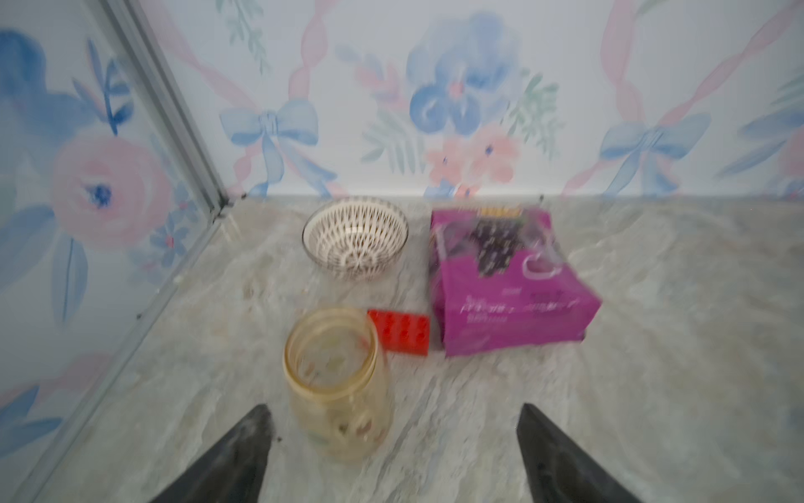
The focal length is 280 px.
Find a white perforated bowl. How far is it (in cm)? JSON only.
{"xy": [356, 237], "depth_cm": 34.0}
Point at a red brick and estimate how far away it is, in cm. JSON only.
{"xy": [400, 333], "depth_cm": 25.8}
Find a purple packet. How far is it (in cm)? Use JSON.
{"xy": [508, 283], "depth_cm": 23.6}
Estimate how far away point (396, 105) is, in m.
0.405
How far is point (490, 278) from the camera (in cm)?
24.0
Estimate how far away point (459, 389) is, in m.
0.243
